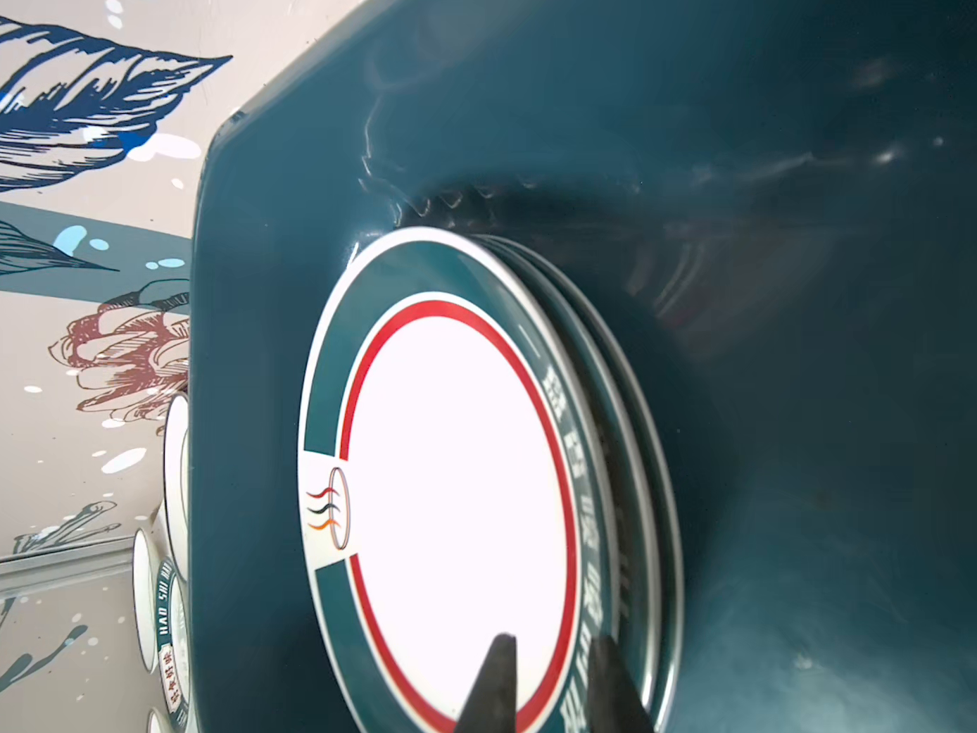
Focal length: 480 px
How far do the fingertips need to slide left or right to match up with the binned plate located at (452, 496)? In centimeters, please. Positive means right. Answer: -3
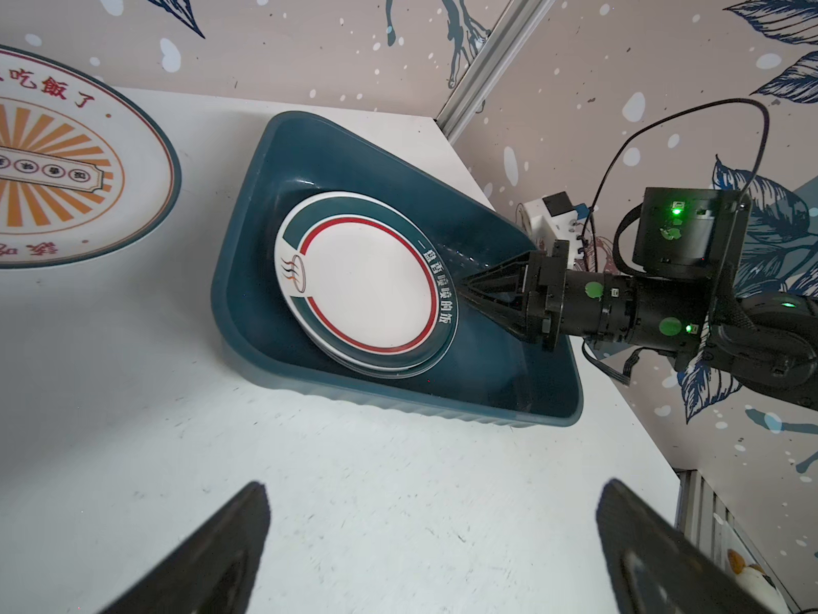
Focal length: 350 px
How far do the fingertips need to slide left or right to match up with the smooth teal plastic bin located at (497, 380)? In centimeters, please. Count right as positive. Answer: +8
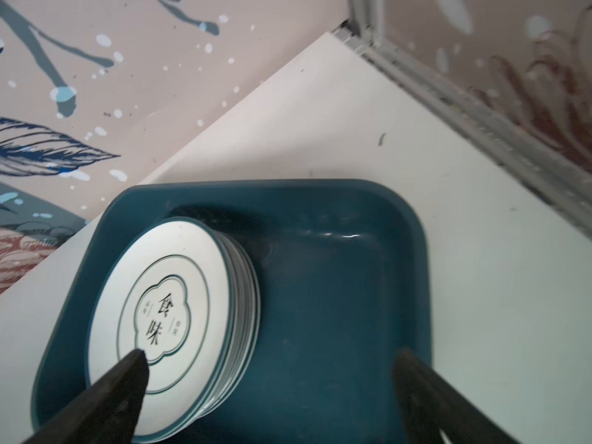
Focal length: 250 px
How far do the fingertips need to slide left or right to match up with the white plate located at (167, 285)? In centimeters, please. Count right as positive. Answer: -10
